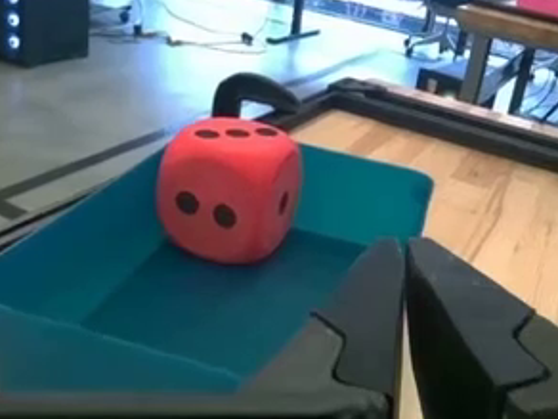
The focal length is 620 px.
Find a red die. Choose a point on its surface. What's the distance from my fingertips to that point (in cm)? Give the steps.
Where the fingertips would meet: pixel (409, 261), depth ~ 11.0 cm
Red die: pixel (230, 159), depth ~ 39.6 cm
Ahead = object depth - fingertip depth = 39.6 - 11.0 = 28.6 cm
Right of the fingertips ~ -8.8 cm
Down from the fingertips ~ -1.5 cm
Straight-line distance = sqrt(ahead**2 + right**2 + down**2) = sqrt(28.6**2 + (-8.8)**2 + (-1.5)**2) = 30.0 cm
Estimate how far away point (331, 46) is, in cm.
464.1
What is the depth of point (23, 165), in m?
2.317
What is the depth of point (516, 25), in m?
1.855
